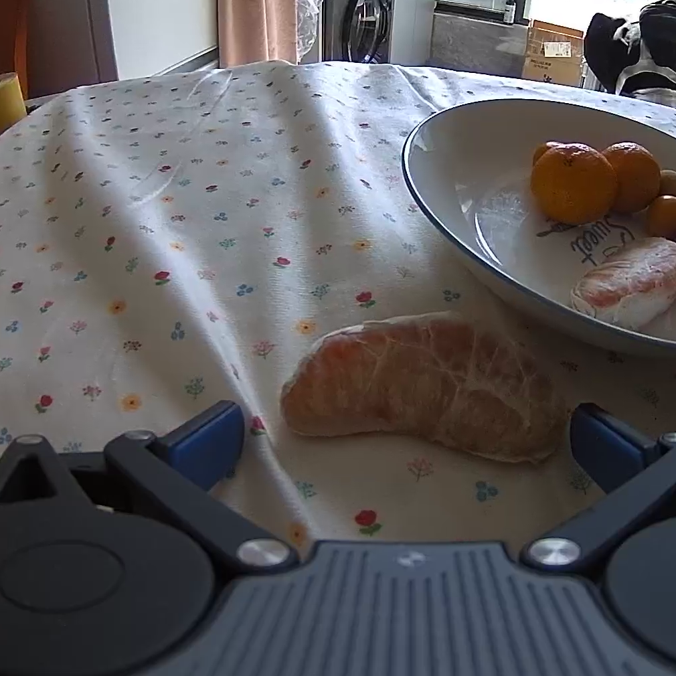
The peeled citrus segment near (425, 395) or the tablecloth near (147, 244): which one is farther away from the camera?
The tablecloth.
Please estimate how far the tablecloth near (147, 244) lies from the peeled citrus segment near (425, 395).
Roughly 14.0 cm.
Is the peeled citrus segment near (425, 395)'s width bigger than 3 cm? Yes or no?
yes
